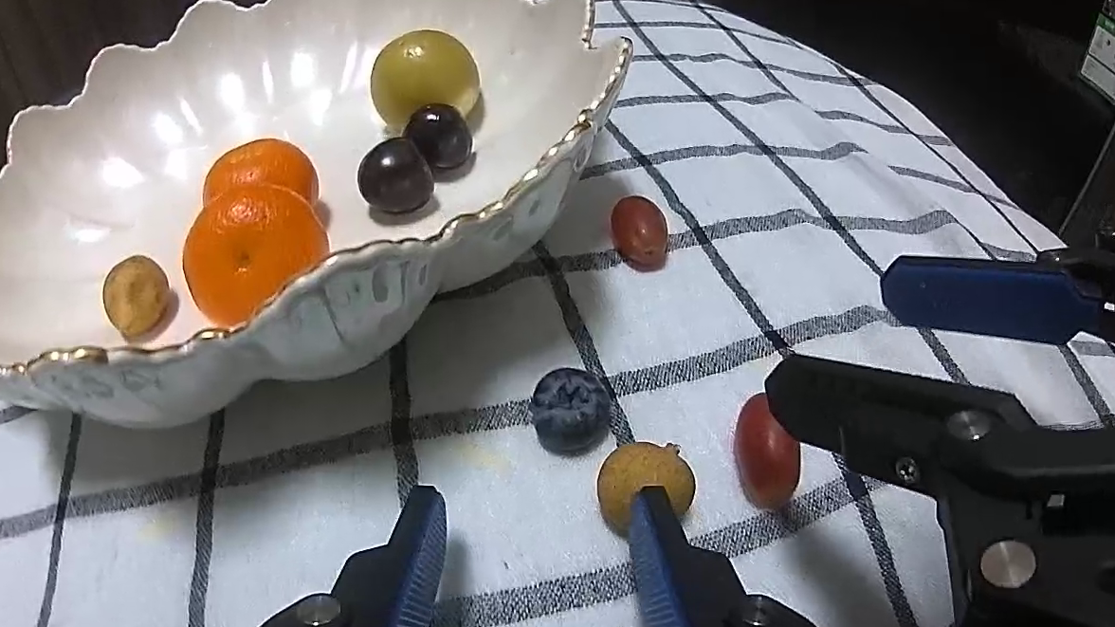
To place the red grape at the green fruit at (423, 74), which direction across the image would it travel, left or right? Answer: Left.
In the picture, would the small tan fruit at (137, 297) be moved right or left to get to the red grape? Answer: Right.
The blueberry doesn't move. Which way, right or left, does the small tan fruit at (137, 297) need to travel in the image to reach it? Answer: Right.
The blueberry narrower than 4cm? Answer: Yes.
